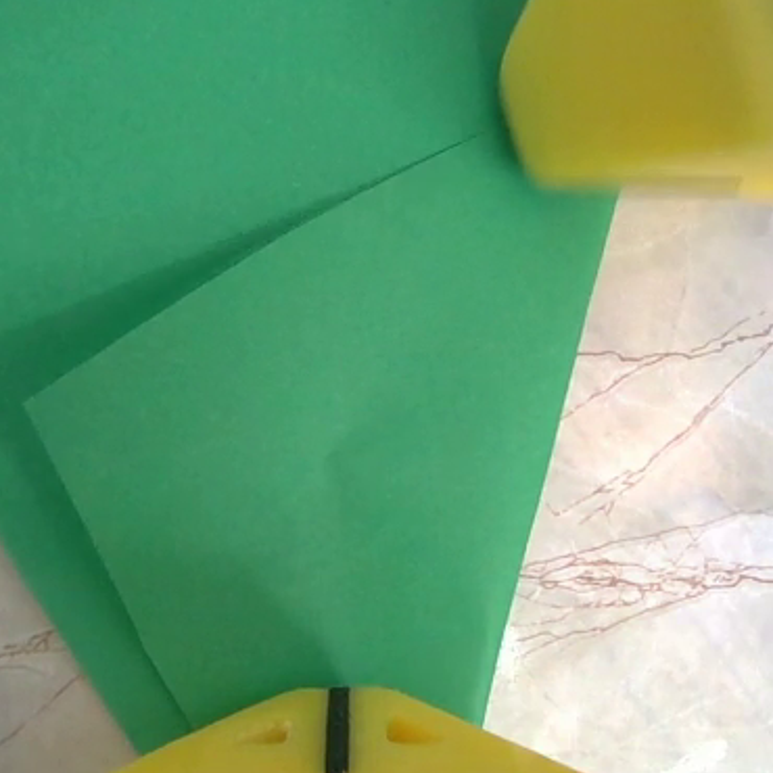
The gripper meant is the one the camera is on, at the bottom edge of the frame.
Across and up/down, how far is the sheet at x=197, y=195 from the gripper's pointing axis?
left: 1.4 cm, then up: 5.7 cm
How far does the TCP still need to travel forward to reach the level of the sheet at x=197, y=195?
approx. 1.7 cm
